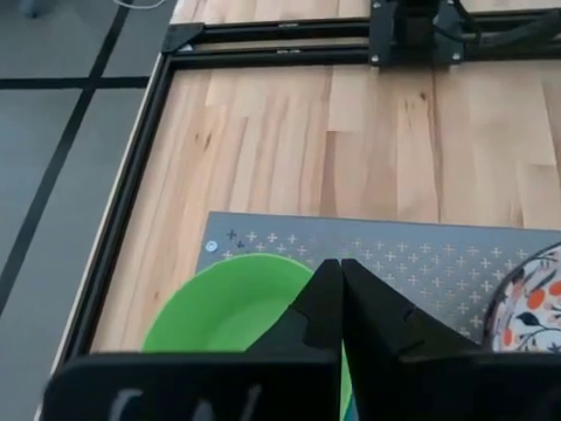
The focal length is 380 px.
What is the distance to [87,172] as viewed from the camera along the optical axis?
1.638 metres

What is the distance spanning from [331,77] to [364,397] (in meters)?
0.513

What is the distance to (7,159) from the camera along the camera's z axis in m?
1.757

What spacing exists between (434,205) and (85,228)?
144.4 cm

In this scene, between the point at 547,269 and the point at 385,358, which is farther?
the point at 547,269

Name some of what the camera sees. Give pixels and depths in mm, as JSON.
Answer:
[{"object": "green bowl", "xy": [228, 316], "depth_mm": 237}]

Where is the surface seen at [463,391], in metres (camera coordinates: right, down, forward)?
(0.019, 0.019, 0.037)

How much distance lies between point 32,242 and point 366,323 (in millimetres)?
1780

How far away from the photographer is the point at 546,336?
0.198 meters

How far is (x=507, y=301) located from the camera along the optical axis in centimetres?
17.4

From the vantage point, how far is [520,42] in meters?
0.467

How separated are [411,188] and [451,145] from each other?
3.11 inches

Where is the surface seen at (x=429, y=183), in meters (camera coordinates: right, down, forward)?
(0.178, -0.033, 0.440)

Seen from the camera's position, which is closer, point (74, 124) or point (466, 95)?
point (466, 95)

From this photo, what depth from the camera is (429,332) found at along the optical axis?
63mm

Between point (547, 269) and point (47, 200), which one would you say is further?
point (47, 200)

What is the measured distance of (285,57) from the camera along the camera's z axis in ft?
1.807

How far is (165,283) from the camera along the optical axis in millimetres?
446
